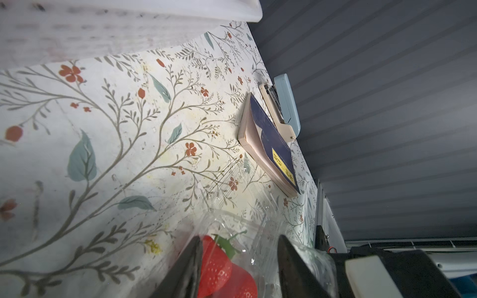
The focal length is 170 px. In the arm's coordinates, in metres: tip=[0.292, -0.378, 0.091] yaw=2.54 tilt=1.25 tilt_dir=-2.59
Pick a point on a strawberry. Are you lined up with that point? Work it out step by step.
Strawberry: at (216, 269)
Spot straight below the gripper: (167, 251)
Gap right in the picture: about 0.017 m
Gap up in the picture: about -0.013 m
Picture right, in the arm's axes = (cos(yaw), sin(yaw)) = (cos(2.54), sin(2.54)) = (-0.824, 0.566)
Picture up, in the arm's axes = (-sin(yaw), cos(yaw)) = (-0.566, -0.824)
Move = gap right * picture right + gap up * picture up = 0.017 * (-0.824, 0.566) + (-0.013) * (-0.566, -0.824) = (-0.007, 0.020) m
New position = tip + move = (0.292, -0.378) + (-0.007, 0.020) = (0.285, -0.358) m
Distance to move = sqrt((-0.007)^2 + 0.020^2) = 0.021 m
Lined up (within 0.02 m)? 0.021 >= 0.02, so no
